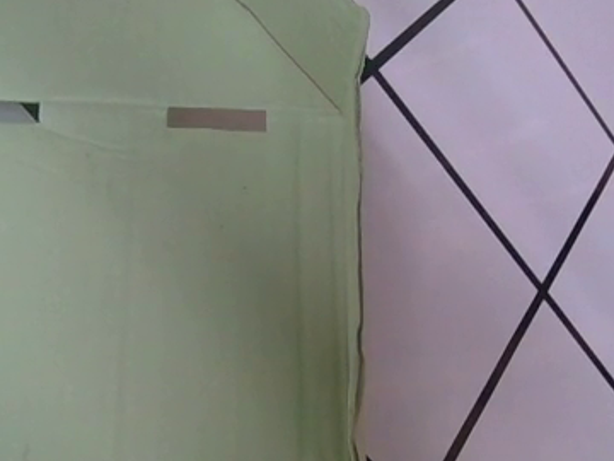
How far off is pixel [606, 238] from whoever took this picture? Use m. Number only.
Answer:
0.273
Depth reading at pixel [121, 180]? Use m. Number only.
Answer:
0.153
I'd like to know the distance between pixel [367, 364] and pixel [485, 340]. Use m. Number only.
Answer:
0.050
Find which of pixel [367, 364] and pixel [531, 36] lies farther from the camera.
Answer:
pixel [531, 36]
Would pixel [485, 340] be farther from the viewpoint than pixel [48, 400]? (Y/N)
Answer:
Y
